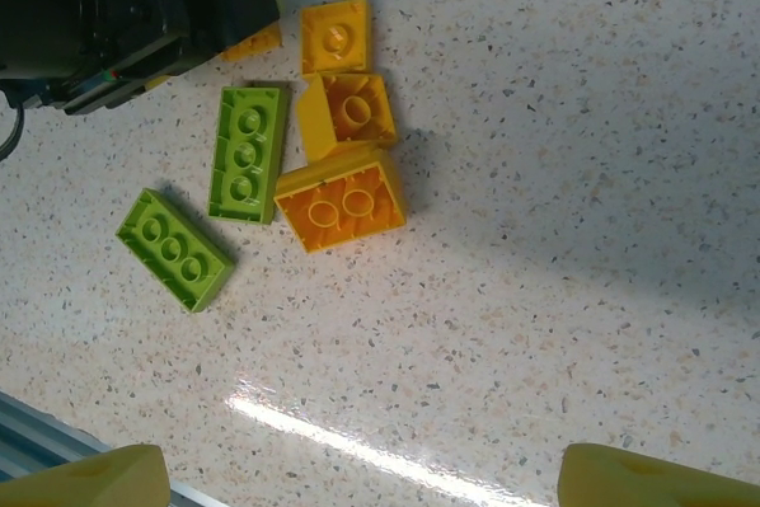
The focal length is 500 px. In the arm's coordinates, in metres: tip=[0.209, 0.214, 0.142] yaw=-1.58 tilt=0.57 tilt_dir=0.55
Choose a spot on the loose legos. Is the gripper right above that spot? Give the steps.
Loose legos: at (328, 164)
Where the gripper would land: (459, 367)
Offset right in the image ≈ -0.048 m
Offset up in the image ≈ 0.087 m
Image right, in the arm's axes = (cos(yaw), sin(yaw)) = (cos(-1.58), sin(-1.58)) = (-0.009, -1.000)
Image up, in the arm's axes = (-sin(yaw), cos(yaw)) = (1.000, -0.009)
Move = offset right · image right + offset up · image up = -0.048 · (-0.009, -1.000) + 0.087 · (1.000, -0.009) = (0.087, 0.047) m
Target = tip + move = (0.209, 0.214) + (0.087, 0.047) = (0.296, 0.261) m
Length of the move = √(0.087² + 0.047²) = 0.099 m
Lined up (within 0.02 m)? 0.099 ≥ 0.02, so no
